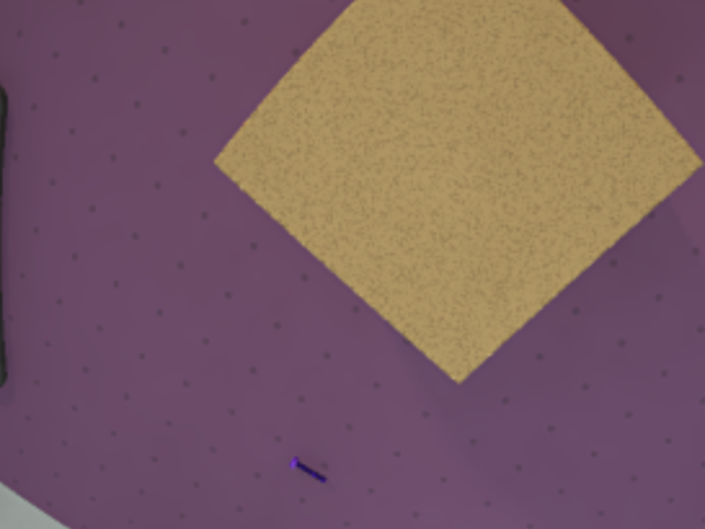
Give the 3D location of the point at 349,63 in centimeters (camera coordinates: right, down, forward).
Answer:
(-0.2, -5.0, 15.8)

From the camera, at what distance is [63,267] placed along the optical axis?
0.283m

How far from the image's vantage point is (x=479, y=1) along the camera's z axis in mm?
148

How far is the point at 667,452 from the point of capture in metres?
0.255

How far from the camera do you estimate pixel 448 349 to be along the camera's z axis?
0.567 ft

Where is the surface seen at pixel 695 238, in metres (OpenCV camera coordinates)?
(0.134, -0.014, 0.229)

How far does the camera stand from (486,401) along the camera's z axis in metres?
0.264

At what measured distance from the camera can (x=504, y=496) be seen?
0.905ft

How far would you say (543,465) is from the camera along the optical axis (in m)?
0.268

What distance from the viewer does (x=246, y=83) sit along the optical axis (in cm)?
24.7
